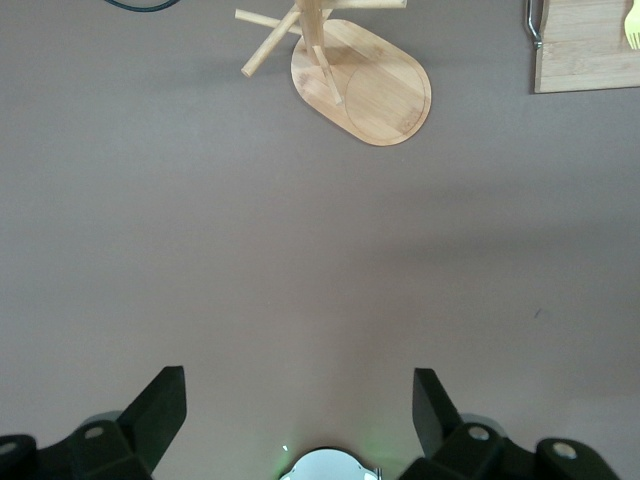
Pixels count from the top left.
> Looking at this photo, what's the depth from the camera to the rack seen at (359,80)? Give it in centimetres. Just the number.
56.9
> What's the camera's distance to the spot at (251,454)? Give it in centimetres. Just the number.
73.6
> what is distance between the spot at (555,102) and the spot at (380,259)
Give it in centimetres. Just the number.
35.7
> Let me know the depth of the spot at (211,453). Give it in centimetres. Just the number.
73.7
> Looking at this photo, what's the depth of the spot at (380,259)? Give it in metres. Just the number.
0.642
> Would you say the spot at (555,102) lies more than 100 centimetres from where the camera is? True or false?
false
